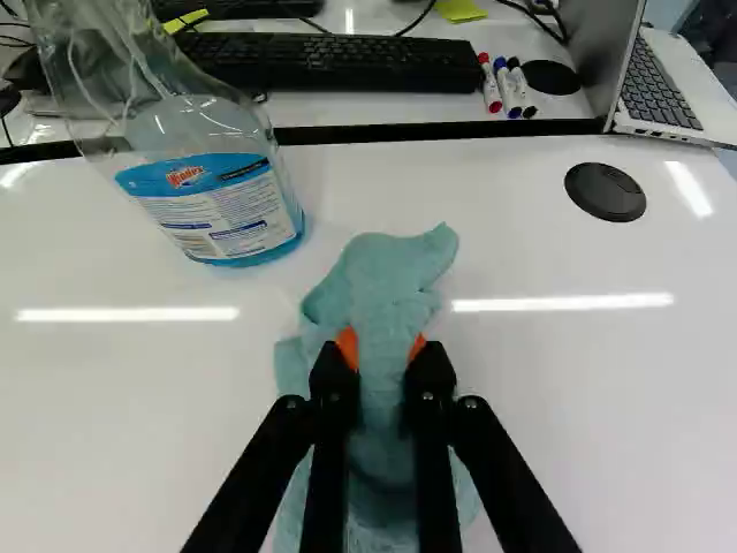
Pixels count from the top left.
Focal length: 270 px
How do the bottle at (229, 220) and the round black cap at (607, 191) compare, which is closer to the camera?
Answer:
bottle
I'd like the distance from the camera to the laptop at (656, 86). Measure in millimetres.
Answer:
372
What depth does the camera see the bunched blue-green towel at (385, 278) at? Measure in millimetres.
Answer:
157
Give me the direct distance from the bunched blue-green towel at (385, 278) to the laptop at (656, 86). Measure in millimetres.
Answer:
526
what is distance between the spot at pixel (594, 484) and the spot at pixel (167, 288)
Measure in millimetres.
Answer:
377
